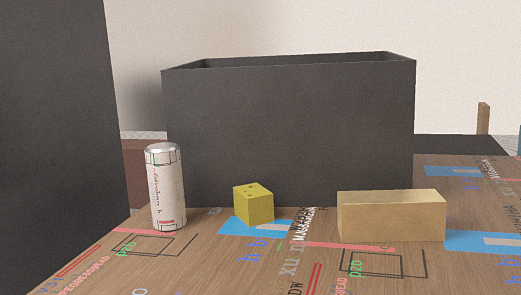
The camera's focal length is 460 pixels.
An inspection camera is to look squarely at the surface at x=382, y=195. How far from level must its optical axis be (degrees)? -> 90
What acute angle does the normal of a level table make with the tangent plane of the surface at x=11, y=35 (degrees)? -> 0
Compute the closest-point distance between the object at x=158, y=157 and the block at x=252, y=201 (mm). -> 83
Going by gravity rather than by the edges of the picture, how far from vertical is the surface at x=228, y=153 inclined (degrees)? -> 0
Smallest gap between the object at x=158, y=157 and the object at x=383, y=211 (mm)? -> 239
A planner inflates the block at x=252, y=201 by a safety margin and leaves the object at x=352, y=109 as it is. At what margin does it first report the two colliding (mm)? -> 7
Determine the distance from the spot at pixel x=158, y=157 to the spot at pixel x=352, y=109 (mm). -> 315
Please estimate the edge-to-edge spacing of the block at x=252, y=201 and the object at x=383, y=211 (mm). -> 102
